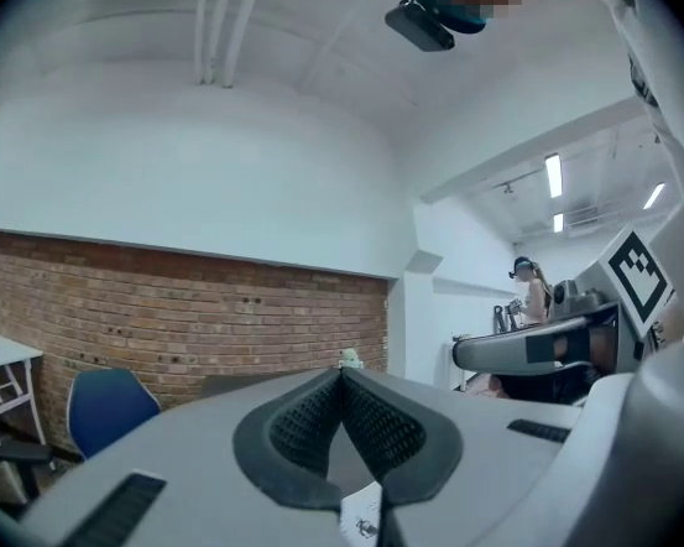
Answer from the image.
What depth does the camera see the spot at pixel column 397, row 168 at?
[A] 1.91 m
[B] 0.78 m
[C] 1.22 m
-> [A]
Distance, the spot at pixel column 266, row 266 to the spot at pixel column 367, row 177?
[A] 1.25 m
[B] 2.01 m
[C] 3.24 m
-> [A]
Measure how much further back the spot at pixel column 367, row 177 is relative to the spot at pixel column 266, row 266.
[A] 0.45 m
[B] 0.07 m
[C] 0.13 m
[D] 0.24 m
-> [A]
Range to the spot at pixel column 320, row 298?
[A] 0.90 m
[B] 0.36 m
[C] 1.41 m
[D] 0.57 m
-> [C]
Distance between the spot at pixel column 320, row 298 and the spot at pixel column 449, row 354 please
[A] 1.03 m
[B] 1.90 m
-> [B]
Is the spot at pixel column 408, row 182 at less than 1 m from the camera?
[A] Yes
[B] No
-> [B]
